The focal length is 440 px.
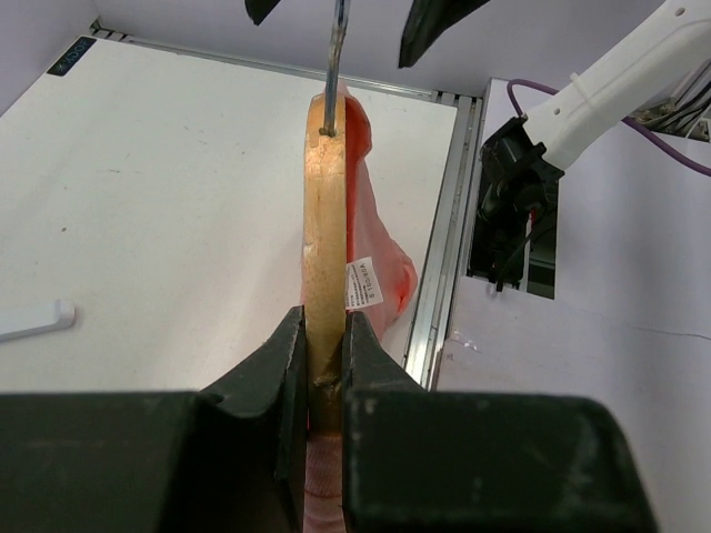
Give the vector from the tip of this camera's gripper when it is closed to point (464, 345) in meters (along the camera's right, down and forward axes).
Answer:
(0.146, 0.073, 0.371)

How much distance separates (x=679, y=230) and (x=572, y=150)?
28.4cm

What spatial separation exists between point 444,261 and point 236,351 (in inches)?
11.39

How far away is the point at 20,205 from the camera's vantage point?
0.605 m

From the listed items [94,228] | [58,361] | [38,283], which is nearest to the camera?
[58,361]

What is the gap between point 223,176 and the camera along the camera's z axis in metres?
0.641

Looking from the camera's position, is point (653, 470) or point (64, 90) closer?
point (653, 470)

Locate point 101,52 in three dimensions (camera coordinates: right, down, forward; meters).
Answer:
(-0.440, -0.391, 0.773)

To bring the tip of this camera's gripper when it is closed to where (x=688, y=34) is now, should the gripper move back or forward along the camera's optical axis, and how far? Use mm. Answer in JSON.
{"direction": "forward", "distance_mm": 216}

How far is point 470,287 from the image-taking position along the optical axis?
1.834 ft

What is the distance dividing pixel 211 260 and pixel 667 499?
580 mm

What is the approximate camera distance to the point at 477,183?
25.31 inches

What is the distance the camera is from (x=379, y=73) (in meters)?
0.783

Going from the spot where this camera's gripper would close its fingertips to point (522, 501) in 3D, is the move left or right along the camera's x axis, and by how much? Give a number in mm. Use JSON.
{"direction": "right", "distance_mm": 17}

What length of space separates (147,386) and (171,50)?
636 mm

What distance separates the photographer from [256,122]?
695 millimetres

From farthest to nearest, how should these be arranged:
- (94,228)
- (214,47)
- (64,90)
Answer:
1. (214,47)
2. (64,90)
3. (94,228)

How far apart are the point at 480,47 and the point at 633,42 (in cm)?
34.7

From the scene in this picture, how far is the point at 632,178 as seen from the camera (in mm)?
658

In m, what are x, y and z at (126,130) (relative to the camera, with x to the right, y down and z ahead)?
(-0.348, -0.221, 0.681)

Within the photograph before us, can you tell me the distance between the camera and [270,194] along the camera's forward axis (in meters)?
0.625

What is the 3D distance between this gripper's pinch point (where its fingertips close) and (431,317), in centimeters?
40.7

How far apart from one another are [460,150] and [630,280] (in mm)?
303

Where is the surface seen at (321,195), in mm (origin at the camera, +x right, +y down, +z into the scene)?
(-7, -19, 113)

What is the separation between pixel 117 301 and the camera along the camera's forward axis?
1.768 ft

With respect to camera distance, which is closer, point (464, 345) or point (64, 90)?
point (464, 345)
